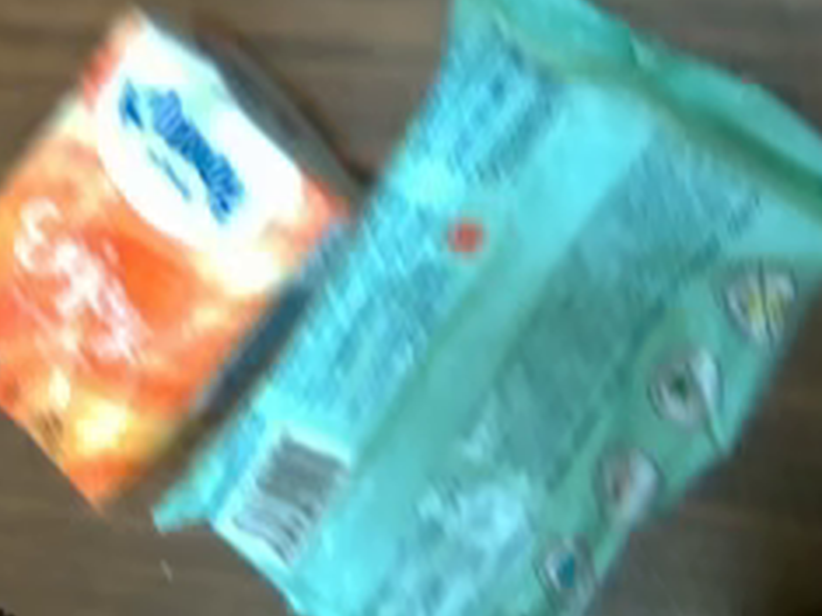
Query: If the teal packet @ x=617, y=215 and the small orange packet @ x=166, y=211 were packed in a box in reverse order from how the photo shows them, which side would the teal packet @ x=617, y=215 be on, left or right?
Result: Left
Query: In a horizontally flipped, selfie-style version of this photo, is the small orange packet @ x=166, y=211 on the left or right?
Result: Right
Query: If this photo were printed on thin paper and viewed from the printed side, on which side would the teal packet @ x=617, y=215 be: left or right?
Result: Right
